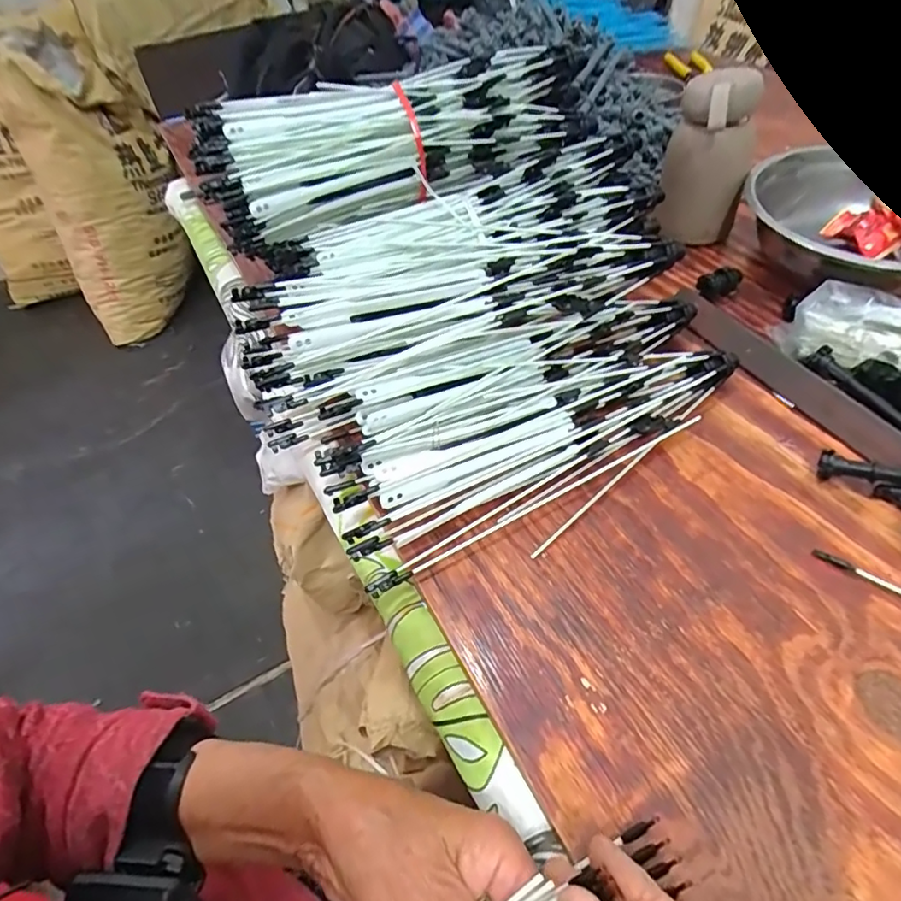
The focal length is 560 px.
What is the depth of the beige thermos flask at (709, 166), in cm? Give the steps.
Edge pixels: (738, 66), (686, 245)
Real span ≈ 17.8 cm
Apparent span = sqrt((738 - 686)^2 + (245 - 66)^2) = 186 px
Depth = focal length * real span / apparent span = 560 * 17.8 / 186 = 53.6 cm
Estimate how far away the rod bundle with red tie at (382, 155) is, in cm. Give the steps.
Edge pixels: (196, 186), (563, 118)
Real span ≈ 31.2 cm
Apparent span = sqrt((563 - 196)^2 + (186 - 118)^2) = 373 px
Depth = focal length * real span / apparent span = 560 * 31.2 / 373 = 46.8 cm
